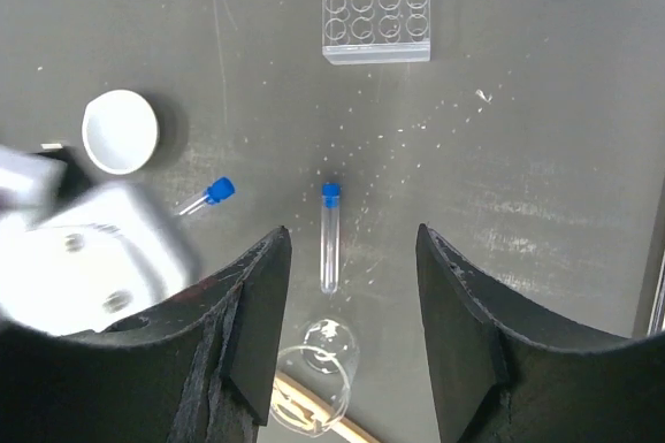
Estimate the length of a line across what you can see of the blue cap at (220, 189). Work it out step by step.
Physical size ≈ 1.6 cm
Opposite edges: (207, 197), (231, 183)
Apparent size = √((231 − 207)² + (197 − 183)²) = 28 px
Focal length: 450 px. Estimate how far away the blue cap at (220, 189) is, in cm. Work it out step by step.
Distance = focal length × physical size / apparent size = 450 × 1.6 / 28 = 25.7 cm
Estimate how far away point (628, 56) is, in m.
0.323
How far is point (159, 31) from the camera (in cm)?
36.9
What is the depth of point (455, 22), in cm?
33.8
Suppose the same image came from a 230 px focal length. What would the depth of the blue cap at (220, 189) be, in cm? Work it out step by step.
Distance = focal length × physical size / apparent size = 230 × 1.6 / 28 = 13.1 cm
